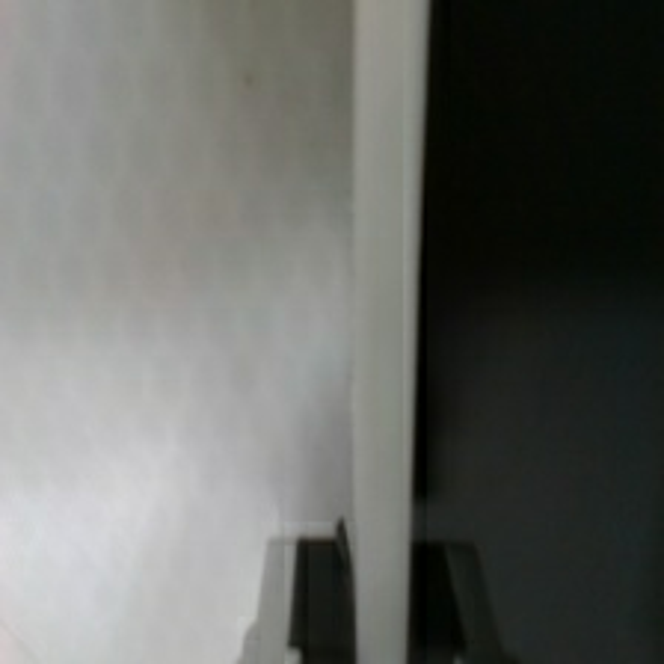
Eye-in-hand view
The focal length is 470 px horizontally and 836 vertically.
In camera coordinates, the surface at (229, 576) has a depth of 16 centimeters.
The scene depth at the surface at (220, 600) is 16 centimeters.
